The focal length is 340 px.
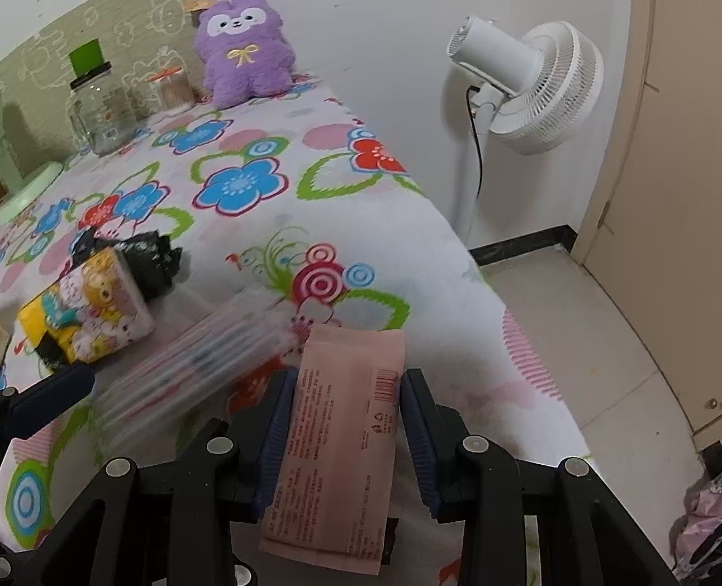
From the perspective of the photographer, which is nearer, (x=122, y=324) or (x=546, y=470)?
(x=546, y=470)

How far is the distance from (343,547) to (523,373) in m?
0.101

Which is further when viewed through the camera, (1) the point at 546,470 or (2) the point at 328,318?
(2) the point at 328,318

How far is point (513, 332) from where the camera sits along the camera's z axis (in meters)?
0.149

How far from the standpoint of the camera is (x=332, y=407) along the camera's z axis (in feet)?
0.371

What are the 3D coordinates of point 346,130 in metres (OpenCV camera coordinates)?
(-0.013, -0.156, 0.304)

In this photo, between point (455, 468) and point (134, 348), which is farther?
point (134, 348)

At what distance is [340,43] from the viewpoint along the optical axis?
1.666ft

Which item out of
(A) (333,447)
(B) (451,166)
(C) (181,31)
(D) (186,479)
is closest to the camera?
(D) (186,479)

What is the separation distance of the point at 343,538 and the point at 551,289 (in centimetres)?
116.7

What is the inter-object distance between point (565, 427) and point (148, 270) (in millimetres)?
221

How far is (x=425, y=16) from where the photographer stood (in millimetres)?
497

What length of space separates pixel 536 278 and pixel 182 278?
3.759 ft

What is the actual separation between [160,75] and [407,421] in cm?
55.6

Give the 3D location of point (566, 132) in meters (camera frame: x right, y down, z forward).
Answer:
(0.330, -0.254, 0.432)

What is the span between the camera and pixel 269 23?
1.242ft

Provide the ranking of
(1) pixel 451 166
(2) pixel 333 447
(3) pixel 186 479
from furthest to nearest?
(1) pixel 451 166 > (2) pixel 333 447 > (3) pixel 186 479

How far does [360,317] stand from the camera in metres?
0.162

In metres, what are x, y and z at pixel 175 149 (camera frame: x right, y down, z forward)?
(-0.215, -0.168, 0.333)

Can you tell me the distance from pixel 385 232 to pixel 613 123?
1036 mm

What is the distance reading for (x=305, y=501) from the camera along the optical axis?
0.096 meters

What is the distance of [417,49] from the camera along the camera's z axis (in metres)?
0.549

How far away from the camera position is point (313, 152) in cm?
27.7
